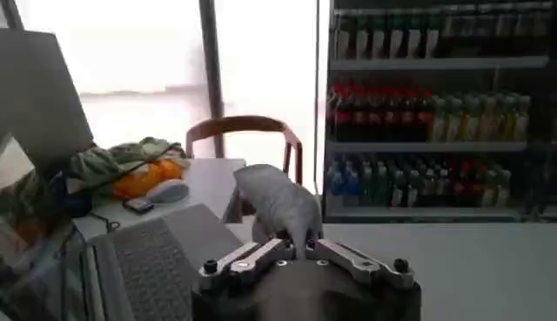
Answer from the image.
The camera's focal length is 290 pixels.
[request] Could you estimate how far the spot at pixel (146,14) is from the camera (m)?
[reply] 1.713 meters
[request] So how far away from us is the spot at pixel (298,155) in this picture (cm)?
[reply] 141.3 centimeters
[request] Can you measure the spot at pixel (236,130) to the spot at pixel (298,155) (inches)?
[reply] 18.7 inches
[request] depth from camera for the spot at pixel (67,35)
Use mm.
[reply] 1777 millimeters
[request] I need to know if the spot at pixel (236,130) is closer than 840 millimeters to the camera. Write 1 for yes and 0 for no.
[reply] 0
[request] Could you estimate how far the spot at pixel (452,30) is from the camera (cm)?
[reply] 116.1 centimeters
